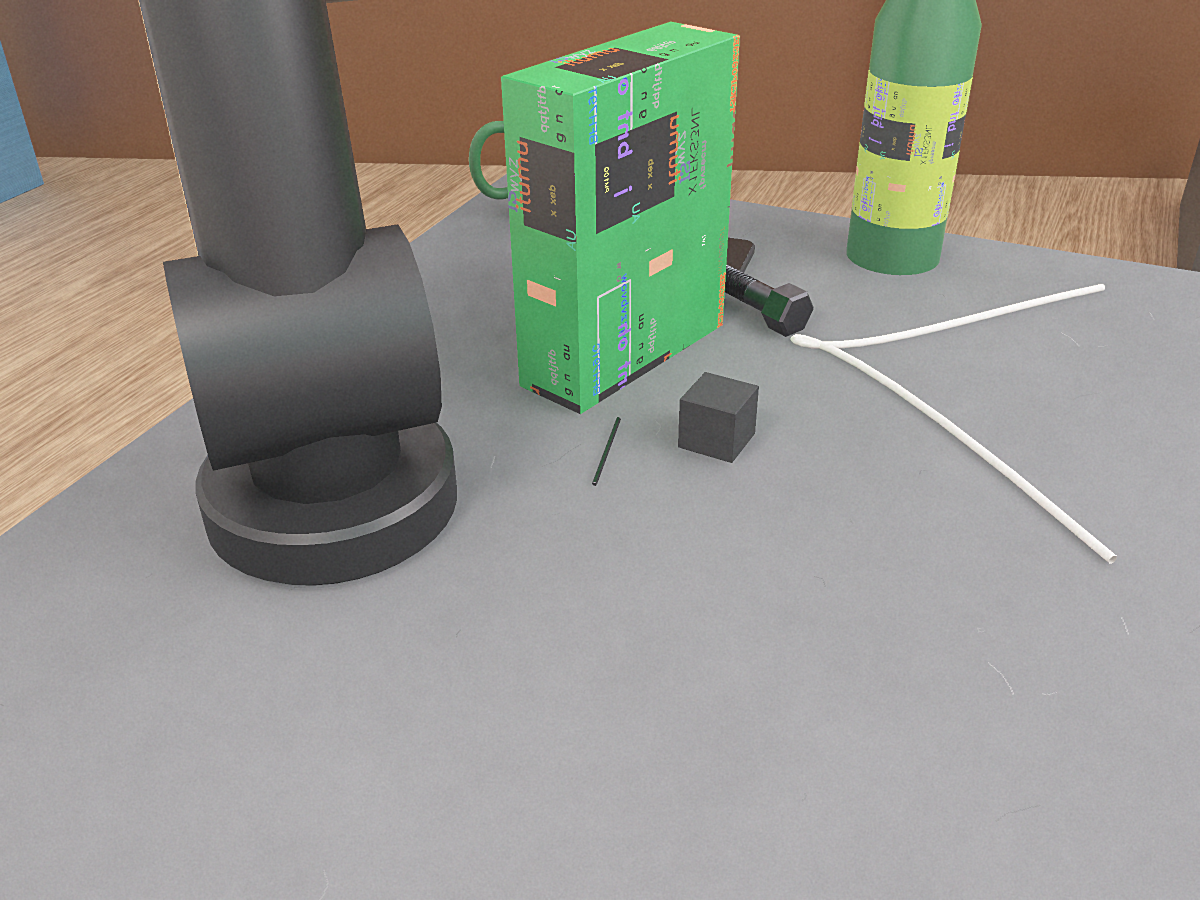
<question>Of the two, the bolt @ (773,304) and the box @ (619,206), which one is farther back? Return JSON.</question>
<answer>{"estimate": "bolt"}</answer>
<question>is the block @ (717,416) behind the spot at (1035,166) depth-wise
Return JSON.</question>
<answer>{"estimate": false}</answer>
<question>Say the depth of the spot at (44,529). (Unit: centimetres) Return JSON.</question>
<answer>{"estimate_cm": 64}</answer>
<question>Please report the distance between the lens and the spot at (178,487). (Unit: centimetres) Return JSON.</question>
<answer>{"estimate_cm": 67}</answer>
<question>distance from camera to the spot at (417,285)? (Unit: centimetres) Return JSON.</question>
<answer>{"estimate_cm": 55}</answer>
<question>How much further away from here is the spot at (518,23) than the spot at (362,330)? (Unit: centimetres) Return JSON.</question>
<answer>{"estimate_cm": 266}</answer>
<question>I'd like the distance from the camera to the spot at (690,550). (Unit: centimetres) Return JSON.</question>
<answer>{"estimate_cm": 61}</answer>
